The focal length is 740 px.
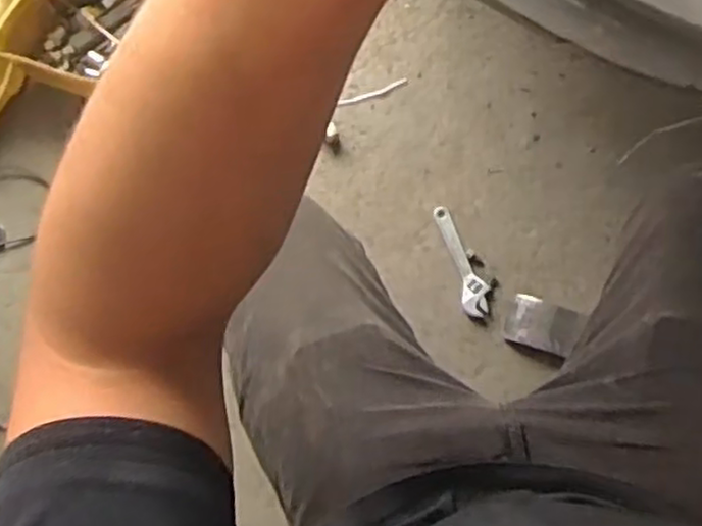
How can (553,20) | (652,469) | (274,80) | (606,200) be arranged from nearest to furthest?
(274,80), (553,20), (652,469), (606,200)

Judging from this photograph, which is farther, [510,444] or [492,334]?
[492,334]

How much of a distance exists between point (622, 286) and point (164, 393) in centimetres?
47.2

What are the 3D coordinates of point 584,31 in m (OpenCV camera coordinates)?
(0.097, -0.097, 0.304)

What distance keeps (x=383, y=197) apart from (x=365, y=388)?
1.282 ft

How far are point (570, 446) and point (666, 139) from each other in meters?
0.41

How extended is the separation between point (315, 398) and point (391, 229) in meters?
0.38

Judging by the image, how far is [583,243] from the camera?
35.65 inches

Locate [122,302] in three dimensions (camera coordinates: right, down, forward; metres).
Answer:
(-0.076, 0.013, 0.251)

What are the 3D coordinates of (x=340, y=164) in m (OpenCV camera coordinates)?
(-0.014, -0.129, 0.970)

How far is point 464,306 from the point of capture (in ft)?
3.00

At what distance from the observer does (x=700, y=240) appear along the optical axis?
0.59 metres

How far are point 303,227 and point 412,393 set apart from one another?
0.597 feet

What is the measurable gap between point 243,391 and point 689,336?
0.38 metres

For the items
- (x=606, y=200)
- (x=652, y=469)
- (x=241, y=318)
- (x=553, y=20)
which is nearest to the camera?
(x=553, y=20)

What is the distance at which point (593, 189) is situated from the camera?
2.957 feet

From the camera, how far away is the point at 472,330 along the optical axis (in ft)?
3.00

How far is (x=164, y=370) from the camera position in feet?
0.87

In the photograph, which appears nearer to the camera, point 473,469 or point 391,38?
point 473,469

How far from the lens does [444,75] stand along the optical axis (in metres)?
0.96

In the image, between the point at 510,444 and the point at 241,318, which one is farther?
the point at 241,318

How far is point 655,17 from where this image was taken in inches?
11.30

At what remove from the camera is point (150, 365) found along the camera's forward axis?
264mm
